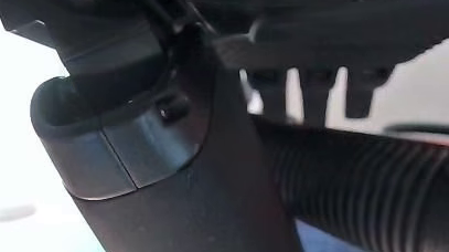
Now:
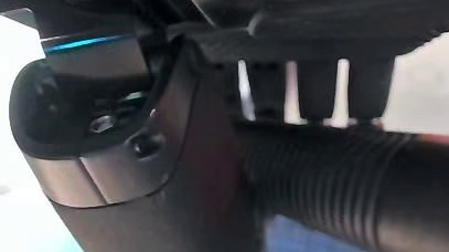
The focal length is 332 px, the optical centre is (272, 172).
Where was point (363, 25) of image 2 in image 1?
on the gripper
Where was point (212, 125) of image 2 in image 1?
moved
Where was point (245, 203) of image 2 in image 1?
moved
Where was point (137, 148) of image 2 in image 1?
moved
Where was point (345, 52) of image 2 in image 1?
on the gripper
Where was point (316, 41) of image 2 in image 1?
on the gripper
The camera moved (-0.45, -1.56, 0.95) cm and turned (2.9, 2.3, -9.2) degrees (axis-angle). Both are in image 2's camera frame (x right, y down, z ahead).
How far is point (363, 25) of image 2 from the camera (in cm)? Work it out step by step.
Same point in image 1: it moves with the camera, so can't triangulate
Depth by eye ~ 6.0 cm
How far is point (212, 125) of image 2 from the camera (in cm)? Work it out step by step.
Same point in image 1: it moved, so can't triangulate
Depth by eye ~ 7.0 cm
